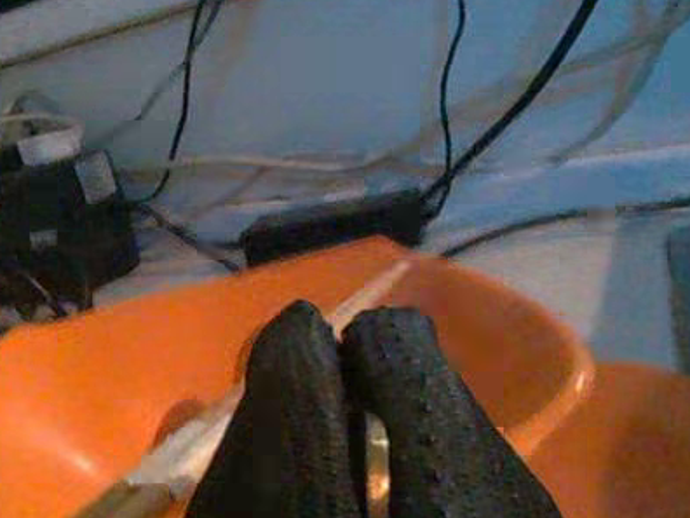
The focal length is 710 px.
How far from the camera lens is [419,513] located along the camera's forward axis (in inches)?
2.37

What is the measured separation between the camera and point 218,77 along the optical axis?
54.8 cm

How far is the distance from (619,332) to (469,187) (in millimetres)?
206

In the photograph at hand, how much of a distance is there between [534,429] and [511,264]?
0.949 feet

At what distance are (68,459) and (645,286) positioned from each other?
0.914 feet

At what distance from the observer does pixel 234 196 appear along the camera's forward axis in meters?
0.578

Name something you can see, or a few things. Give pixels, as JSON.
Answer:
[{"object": "chopstick", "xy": [142, 480]}]

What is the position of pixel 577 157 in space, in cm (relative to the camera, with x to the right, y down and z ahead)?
(15.2, -6.6, 48.4)

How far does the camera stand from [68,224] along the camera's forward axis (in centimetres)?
53.9

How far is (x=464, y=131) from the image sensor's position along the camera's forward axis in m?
0.491

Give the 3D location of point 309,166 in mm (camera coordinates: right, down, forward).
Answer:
(-28, -70, 540)

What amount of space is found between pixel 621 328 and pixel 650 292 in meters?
0.041

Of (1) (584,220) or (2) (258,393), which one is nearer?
(2) (258,393)

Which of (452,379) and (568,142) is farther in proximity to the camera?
(568,142)

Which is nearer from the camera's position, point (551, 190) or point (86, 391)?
point (86, 391)

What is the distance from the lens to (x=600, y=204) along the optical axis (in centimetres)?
47.2

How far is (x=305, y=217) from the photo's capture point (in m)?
0.511

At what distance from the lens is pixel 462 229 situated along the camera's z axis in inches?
19.79
